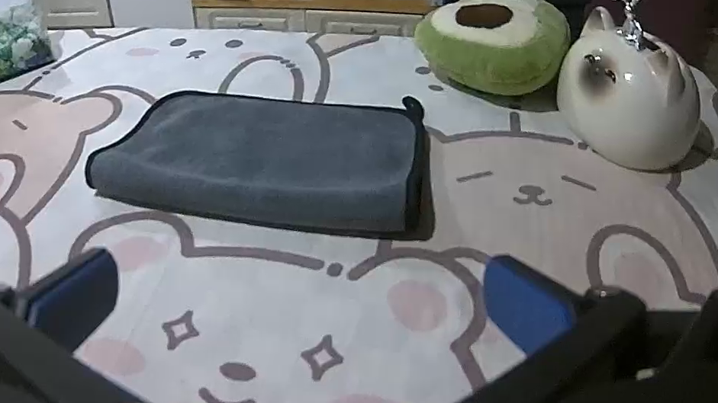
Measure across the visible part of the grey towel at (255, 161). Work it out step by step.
Actual size ≈ 30.7 cm
Opposite edges: (89, 157), (426, 167)
Size in pixels = √((426 - 89)² + (167 - 157)²) = 337 px
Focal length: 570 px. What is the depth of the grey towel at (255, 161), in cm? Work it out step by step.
Distance = focal length × actual size / size in pixels = 570 × 30.7 / 337 = 51.9 cm
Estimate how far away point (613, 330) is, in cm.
7.2
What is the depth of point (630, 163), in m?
0.489
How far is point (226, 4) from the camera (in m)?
2.408
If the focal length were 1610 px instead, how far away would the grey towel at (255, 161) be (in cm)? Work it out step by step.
Distance = focal length × actual size / size in pixels = 1610 × 30.7 / 337 = 146.7 cm
